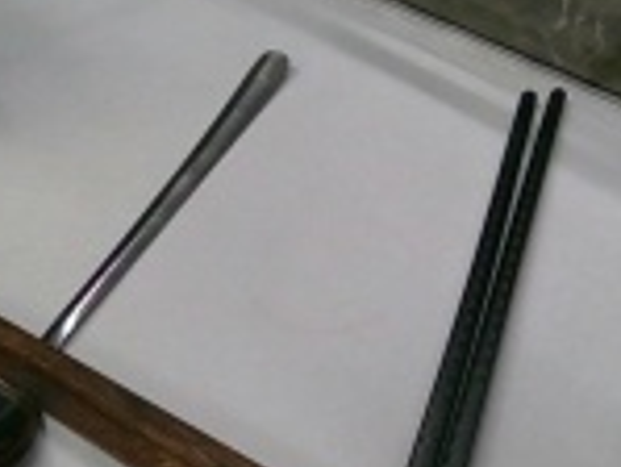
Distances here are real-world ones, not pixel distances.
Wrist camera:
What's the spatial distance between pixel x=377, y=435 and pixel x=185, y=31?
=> 0.181 m.
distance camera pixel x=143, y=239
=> 0.230 m.
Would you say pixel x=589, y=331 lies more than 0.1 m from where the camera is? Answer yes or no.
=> Yes.
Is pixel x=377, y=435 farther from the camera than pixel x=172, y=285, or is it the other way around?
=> Pixel x=172, y=285.
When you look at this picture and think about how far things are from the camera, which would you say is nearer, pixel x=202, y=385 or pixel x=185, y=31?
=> Pixel x=202, y=385.
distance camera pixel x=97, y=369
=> 0.198 m.
